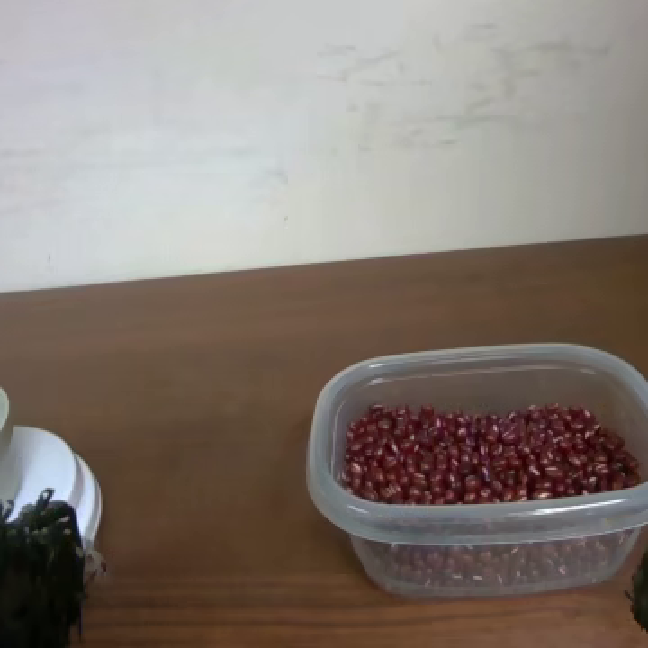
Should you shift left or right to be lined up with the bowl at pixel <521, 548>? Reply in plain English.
To center on the bowl at pixel <521, 548>, the arm must translate right.
